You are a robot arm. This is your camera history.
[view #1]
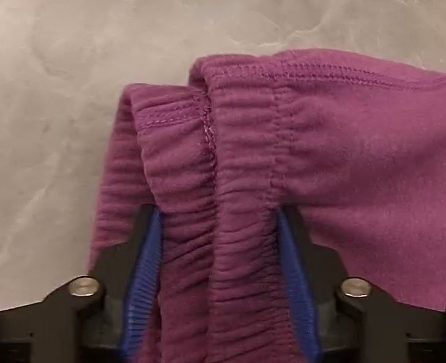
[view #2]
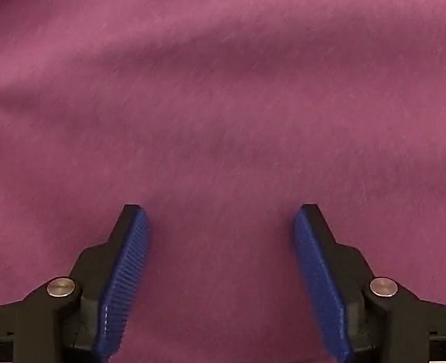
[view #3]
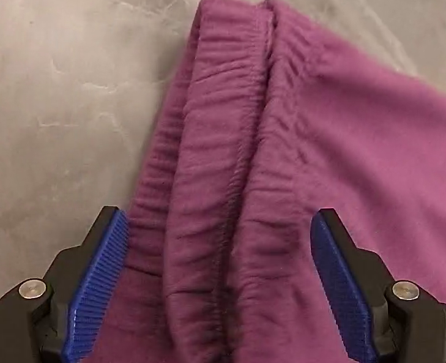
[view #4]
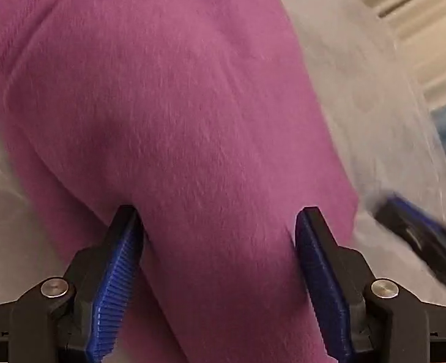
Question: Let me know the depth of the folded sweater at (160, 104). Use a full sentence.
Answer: The folded sweater at (160, 104) sits 4.3 inches from the camera.

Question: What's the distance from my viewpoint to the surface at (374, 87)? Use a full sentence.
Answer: Along the camera's viewing axis, the surface at (374, 87) is 21.6 inches out.

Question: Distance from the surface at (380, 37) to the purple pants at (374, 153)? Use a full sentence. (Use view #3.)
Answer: Taking depth into account, the purple pants at (374, 153) and the surface at (380, 37) are 4.6 inches apart.

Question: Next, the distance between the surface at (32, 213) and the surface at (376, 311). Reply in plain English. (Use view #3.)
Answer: Straight-line distance, the surface at (32, 213) to the surface at (376, 311): 4.0 inches.

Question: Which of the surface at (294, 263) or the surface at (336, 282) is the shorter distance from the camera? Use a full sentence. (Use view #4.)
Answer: Checking the surface at (294, 263) against the surface at (336, 282), the one with less depth is the surface at (336, 282).

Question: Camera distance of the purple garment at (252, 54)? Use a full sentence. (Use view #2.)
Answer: Looking through the camera, the purple garment at (252, 54) is about 5.2 inches away.

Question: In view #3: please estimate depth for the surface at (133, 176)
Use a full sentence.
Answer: Measured from the camera, the surface at (133, 176) is 5.2 inches away.

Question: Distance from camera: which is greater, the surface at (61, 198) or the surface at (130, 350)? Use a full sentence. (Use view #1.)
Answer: Seen from the camera, of the surface at (61, 198) and the surface at (130, 350) the further one is the surface at (61, 198).

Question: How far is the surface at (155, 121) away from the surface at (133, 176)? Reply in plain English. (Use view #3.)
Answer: Straight-line distance, the surface at (155, 121) to the surface at (133, 176): 0.9 inches.

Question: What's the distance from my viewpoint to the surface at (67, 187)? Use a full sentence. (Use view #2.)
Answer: The surface at (67, 187) lies at roughly 5.2 inches from the camera.

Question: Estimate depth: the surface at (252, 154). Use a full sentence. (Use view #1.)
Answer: The range from the camera to the surface at (252, 154) is 4.5 inches.

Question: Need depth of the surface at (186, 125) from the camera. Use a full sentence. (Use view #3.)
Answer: Measured from the camera, the surface at (186, 125) is 5.1 inches away.

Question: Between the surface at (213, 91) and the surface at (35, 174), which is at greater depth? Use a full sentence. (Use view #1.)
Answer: Comparing the surface at (213, 91) with the surface at (35, 174), the object at greater depth is the surface at (35, 174).

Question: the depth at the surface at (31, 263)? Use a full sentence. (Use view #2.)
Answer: The surface at (31, 263) is at a depth of 5.1 inches.

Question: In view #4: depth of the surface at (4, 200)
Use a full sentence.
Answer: The depth of the surface at (4, 200) is 6.0 inches.

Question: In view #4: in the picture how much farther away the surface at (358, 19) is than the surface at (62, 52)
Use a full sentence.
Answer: Taking the surface at (62, 52) as the reference, the surface at (358, 19) is farther away by 20.3 inches.

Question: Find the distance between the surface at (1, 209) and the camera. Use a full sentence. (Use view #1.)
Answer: Along the camera's viewing axis, the surface at (1, 209) is 5.1 inches out.

